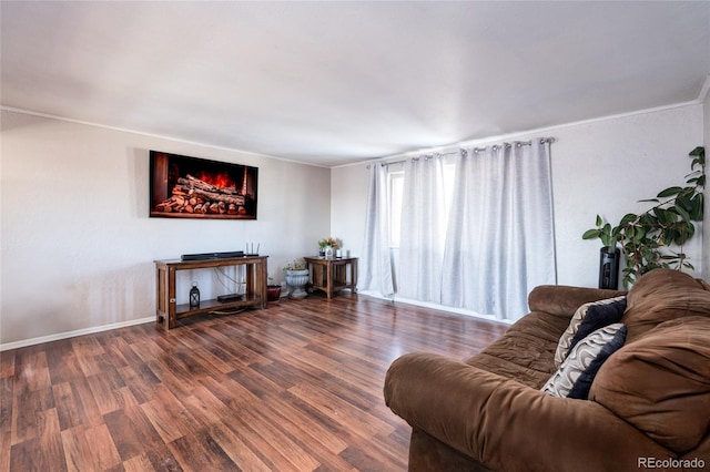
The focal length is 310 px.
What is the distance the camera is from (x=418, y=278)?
4.62 m

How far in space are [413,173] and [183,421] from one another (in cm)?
394

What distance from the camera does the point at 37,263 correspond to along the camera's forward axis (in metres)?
3.15

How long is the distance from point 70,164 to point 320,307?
10.9ft

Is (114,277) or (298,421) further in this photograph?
(114,277)

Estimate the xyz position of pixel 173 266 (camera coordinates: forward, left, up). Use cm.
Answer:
(355, 206, -35)

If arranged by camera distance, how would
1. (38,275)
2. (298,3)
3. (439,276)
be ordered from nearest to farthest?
1. (298,3)
2. (38,275)
3. (439,276)

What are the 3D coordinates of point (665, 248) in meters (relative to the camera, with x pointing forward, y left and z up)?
(2.90, -2.86, -0.12)

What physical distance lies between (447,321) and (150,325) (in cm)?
359

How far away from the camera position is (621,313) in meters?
1.63

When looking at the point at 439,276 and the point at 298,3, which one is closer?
the point at 298,3

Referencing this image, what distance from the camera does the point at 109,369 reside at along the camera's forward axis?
8.40 feet

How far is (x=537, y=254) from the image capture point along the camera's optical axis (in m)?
3.53

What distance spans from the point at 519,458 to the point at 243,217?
175 inches

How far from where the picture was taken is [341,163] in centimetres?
557

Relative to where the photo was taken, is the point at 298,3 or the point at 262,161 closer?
the point at 298,3

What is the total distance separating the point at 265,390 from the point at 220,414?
1.16ft

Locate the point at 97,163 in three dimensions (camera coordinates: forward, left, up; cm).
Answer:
(347, 286, 81)

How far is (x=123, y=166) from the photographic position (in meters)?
3.65

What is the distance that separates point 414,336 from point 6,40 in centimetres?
383

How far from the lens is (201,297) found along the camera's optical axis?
14.0 feet

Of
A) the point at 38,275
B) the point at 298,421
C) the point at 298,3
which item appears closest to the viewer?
the point at 298,3

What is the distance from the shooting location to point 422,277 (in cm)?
456
